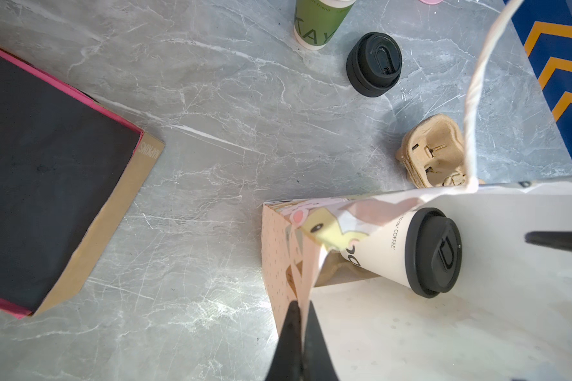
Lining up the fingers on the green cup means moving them 2.2 centimeters to the right and 15.1 centimeters up.
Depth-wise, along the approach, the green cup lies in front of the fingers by 28.5 centimeters.
